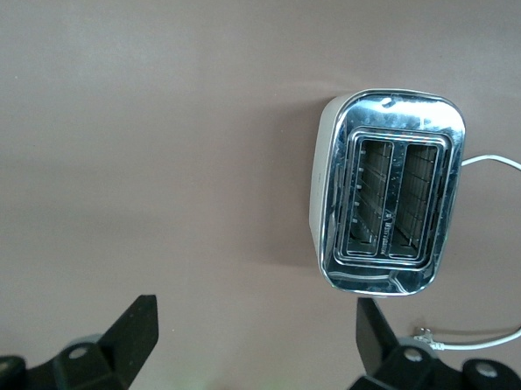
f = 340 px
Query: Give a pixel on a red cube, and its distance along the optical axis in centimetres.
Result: I'd need a view that shows the red cube, and this one doesn't.
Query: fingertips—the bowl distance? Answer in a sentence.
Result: I don't see a bowl.
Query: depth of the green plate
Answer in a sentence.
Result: This image doesn't seem to have a green plate in it.
